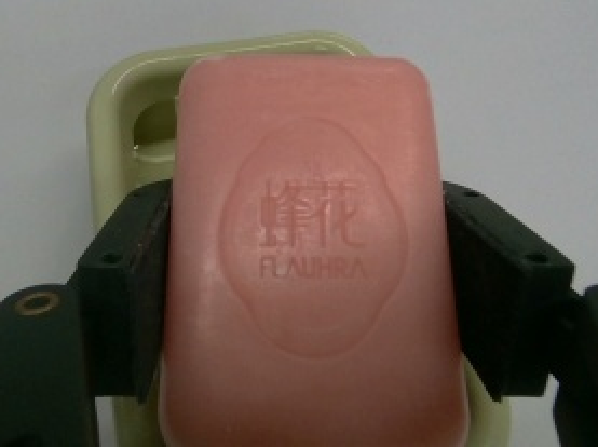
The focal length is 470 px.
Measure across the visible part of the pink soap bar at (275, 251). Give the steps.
Real size ≈ 4.5 cm
Edges: (171, 251), (445, 251)
Size in pixels = 445 - 171 = 274 px
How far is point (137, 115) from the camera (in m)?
0.132
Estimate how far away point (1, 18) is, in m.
0.170
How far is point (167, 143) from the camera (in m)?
0.141
